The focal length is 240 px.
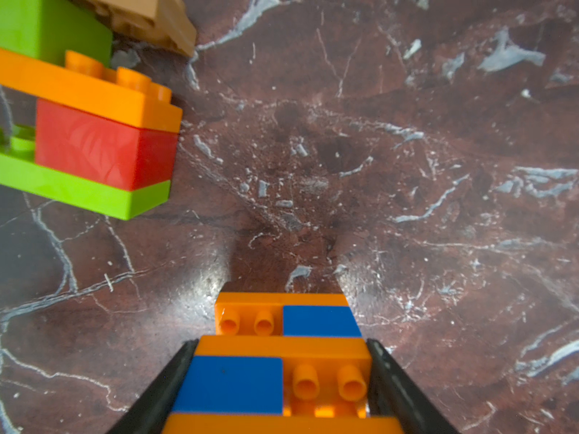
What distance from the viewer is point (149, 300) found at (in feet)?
0.403

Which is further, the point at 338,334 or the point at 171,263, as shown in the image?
the point at 171,263

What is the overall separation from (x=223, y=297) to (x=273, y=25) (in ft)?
0.364

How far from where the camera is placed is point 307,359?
82 mm

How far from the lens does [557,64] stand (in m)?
0.104

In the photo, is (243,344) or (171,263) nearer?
(243,344)

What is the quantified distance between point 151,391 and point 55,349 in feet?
0.354

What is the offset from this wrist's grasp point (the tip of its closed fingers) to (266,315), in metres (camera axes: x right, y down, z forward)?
(-0.007, -0.009, 0.011)

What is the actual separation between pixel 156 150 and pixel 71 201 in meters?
0.031

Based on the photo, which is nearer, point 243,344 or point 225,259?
point 243,344

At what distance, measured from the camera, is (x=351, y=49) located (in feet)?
0.326

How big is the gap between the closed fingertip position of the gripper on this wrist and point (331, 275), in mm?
43

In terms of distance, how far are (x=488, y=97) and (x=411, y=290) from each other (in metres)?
0.088

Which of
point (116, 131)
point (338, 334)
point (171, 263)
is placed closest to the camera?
point (116, 131)

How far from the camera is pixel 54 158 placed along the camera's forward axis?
0.075 meters

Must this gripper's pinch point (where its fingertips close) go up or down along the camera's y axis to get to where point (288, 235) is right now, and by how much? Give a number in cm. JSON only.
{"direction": "up", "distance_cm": 4.1}

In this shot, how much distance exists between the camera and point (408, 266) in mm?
124

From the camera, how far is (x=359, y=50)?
0.100 meters

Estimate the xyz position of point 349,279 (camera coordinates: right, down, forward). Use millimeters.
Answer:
(30, 29, 124)

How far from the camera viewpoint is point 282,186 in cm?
11.2

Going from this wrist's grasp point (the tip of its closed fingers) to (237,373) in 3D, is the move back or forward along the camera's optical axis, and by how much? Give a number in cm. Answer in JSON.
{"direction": "back", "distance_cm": 2.0}

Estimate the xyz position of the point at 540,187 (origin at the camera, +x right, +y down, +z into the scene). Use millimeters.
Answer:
(115, -13, 117)

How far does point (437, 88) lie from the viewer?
4.11 inches

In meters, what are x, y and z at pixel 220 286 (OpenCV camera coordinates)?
(-0.035, 0.033, 0.122)

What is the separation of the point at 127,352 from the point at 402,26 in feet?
0.641

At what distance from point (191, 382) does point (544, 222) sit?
0.164 m

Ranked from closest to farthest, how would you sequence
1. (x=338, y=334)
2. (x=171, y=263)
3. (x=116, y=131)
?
(x=116, y=131), (x=338, y=334), (x=171, y=263)
